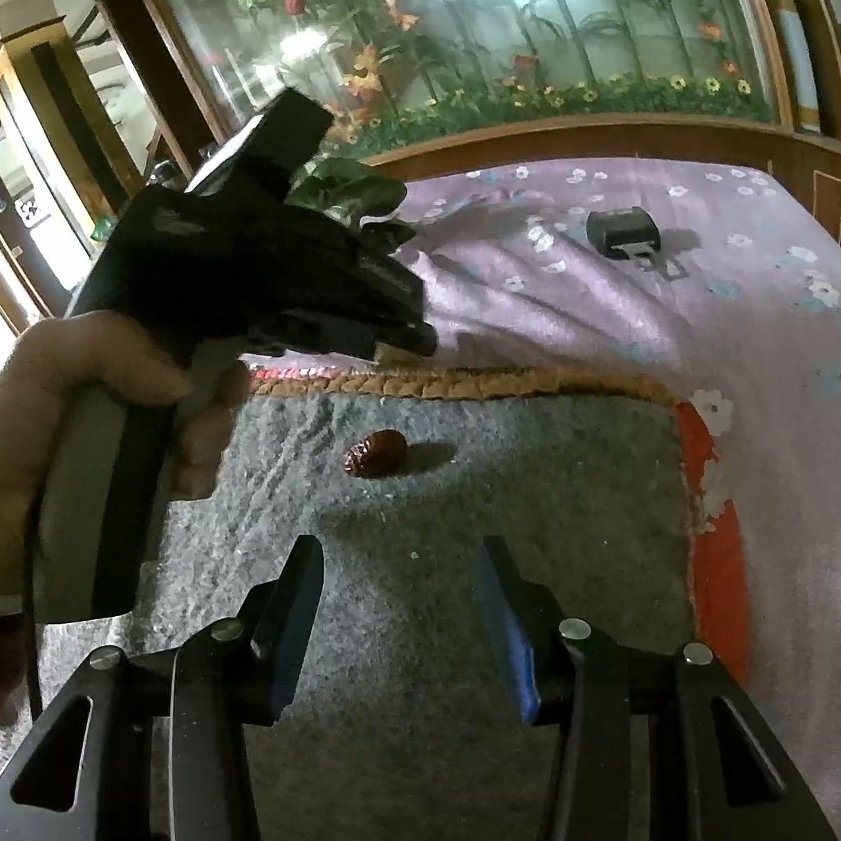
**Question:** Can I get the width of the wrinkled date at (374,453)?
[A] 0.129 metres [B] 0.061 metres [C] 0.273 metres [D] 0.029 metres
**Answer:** D

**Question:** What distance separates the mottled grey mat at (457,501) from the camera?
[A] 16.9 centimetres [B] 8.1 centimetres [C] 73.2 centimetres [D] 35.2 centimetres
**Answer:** A

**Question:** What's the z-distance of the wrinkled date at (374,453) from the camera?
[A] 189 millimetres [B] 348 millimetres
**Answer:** A

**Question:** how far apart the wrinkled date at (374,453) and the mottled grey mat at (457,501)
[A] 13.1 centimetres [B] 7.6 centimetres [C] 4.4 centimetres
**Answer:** C

